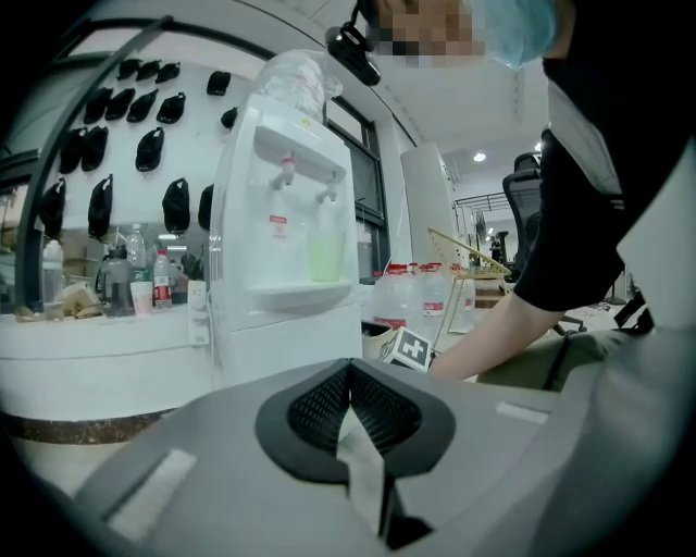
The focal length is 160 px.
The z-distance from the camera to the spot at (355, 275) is 0.399m.
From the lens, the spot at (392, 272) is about 0.837m away.
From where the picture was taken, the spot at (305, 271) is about 0.313m away.
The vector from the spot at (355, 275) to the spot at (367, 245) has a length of 1.382m.
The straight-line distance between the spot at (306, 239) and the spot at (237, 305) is 0.180m.
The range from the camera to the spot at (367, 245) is 1.724m.
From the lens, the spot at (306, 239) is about 0.321m away.
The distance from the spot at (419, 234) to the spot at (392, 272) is 0.930m.
